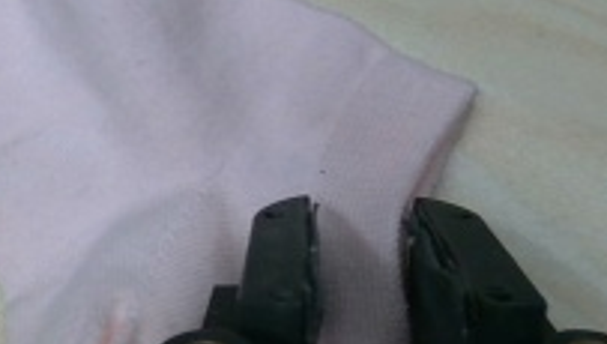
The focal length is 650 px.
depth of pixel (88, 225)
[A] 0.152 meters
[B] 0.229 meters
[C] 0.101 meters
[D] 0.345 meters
C

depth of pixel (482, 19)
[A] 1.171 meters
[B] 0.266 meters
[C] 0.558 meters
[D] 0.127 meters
D

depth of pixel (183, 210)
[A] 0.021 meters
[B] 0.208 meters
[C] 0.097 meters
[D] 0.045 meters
C

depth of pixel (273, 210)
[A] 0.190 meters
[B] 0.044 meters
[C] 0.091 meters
C

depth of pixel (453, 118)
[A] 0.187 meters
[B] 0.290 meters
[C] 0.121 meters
C

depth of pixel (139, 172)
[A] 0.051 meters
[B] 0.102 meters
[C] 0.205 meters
B

